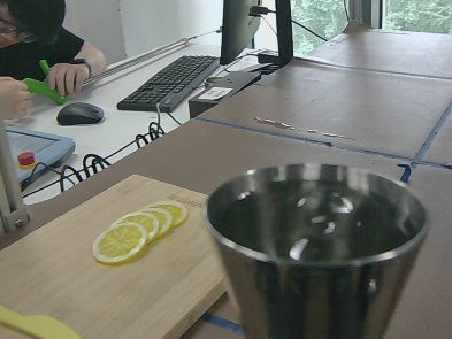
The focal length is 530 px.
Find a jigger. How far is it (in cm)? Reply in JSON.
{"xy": [318, 241], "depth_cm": 14.4}
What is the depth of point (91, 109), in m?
1.253
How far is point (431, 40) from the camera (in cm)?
142.5
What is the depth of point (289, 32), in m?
1.371
